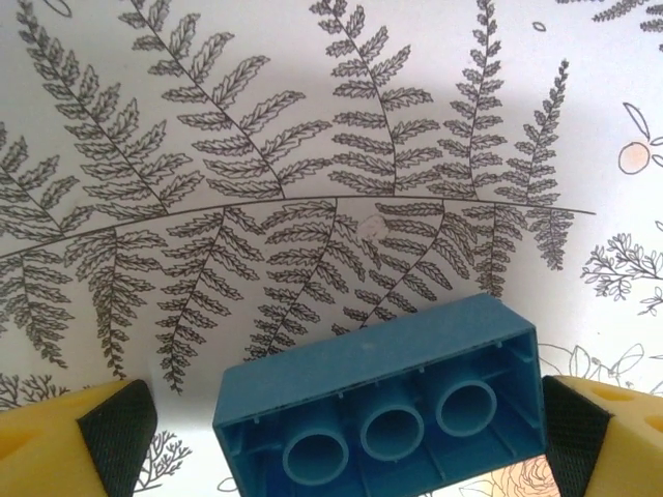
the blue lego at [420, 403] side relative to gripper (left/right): right
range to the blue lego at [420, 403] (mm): 85
